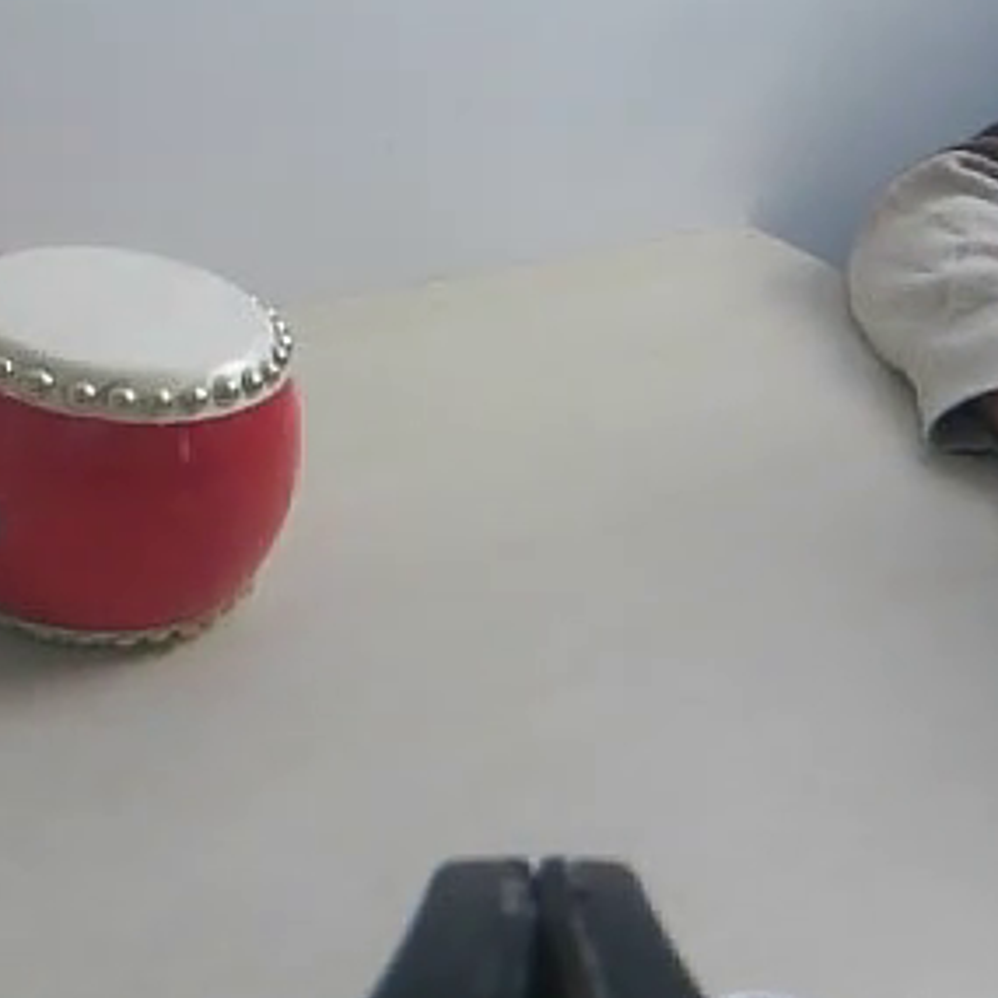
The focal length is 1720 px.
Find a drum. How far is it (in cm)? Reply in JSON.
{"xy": [99, 400], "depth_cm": 53.3}
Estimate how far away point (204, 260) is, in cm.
81.2
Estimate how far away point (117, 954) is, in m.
0.476
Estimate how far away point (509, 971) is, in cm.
9.7
